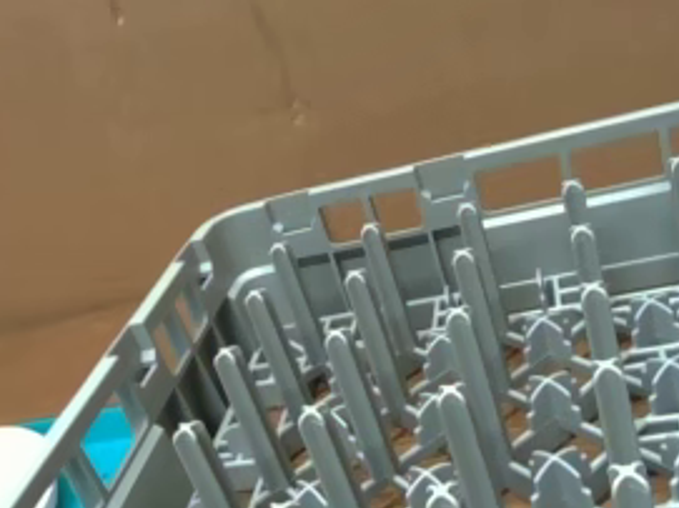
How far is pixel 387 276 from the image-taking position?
47.1cm

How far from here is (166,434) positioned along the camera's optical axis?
1.295 feet

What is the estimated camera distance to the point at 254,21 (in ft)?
1.894

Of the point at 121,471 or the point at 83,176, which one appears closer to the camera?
the point at 121,471

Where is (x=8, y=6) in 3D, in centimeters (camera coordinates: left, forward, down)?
(24.7, 60.4, -18.5)

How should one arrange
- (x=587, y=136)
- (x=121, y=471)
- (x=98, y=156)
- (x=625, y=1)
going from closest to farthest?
(x=121, y=471), (x=587, y=136), (x=625, y=1), (x=98, y=156)

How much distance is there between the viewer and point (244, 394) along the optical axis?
1.182 feet

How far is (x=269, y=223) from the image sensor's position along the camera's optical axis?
499 mm

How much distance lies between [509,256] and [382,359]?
0.107 metres

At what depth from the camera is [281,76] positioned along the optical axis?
23.33 inches

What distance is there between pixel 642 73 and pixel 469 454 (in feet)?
1.166

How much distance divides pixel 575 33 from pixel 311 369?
0.925ft

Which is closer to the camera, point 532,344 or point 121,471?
point 121,471

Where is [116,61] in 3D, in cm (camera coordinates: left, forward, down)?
(16.7, 60.9, -14.4)

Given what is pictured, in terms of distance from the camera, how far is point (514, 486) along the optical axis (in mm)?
350

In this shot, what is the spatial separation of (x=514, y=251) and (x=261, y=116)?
0.767 feet

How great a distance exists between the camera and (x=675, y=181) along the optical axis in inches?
17.03

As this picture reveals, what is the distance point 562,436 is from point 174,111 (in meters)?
0.389

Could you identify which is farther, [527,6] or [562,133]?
[527,6]

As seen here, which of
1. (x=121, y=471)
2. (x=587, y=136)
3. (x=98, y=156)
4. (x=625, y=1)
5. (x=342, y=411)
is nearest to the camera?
(x=121, y=471)

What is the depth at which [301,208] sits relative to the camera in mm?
493

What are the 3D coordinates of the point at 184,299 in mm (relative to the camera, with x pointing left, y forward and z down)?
(88, 460, 26)

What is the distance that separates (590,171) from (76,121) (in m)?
0.391
